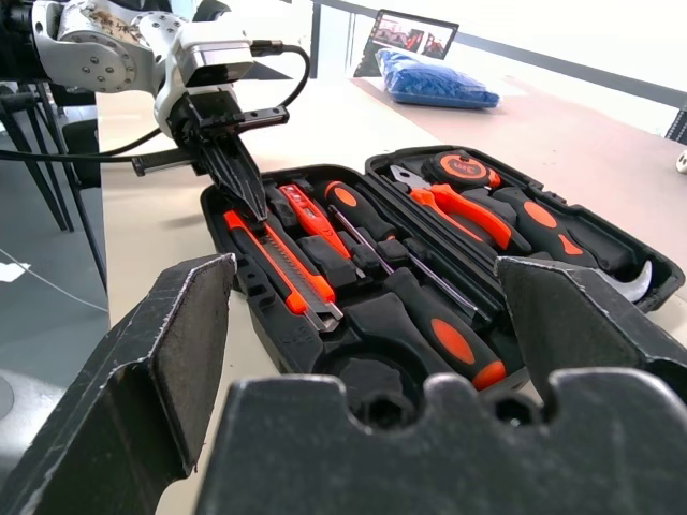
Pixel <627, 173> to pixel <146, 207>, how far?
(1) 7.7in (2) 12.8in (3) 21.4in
3
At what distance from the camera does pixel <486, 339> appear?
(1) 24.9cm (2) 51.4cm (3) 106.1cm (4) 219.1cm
1
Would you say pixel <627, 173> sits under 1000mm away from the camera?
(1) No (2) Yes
2
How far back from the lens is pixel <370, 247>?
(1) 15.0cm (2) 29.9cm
2
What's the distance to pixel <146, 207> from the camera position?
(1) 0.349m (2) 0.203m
1
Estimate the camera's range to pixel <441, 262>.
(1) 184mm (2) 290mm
2
